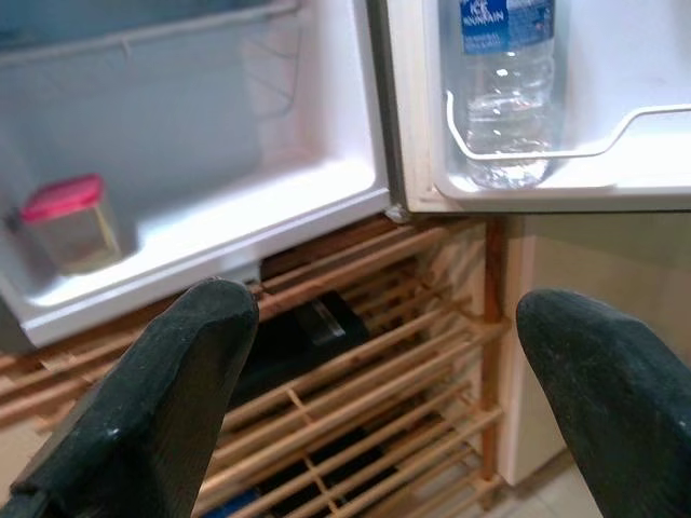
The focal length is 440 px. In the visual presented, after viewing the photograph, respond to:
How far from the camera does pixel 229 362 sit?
85mm

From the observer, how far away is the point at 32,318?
1.226 ft

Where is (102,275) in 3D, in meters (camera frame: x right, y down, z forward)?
(-0.238, 0.015, 0.417)

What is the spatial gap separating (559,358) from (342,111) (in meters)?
0.459

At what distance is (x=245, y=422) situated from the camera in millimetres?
531

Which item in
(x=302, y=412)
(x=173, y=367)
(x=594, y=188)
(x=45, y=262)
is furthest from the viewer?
(x=302, y=412)

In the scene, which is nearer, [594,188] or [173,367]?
[173,367]

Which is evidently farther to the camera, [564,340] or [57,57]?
[57,57]

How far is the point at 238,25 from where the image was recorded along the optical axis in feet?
1.674

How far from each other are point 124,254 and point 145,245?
34 mm

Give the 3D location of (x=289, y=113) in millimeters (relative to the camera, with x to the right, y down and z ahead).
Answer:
(-82, -199, 595)

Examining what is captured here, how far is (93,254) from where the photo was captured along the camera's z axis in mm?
412

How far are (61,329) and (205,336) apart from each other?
1.281ft

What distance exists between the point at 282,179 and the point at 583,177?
34.9cm

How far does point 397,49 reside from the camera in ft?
1.225

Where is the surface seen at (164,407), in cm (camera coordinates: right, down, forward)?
(-2.6, 2.0, 6.0)

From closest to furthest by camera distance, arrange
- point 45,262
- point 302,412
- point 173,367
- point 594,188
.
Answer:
point 173,367, point 594,188, point 45,262, point 302,412

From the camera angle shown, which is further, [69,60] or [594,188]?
[69,60]

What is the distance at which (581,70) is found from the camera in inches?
13.25

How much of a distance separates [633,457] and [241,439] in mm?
508

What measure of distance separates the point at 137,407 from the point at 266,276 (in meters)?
0.392

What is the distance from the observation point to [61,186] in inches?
16.93

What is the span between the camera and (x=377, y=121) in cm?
45.7
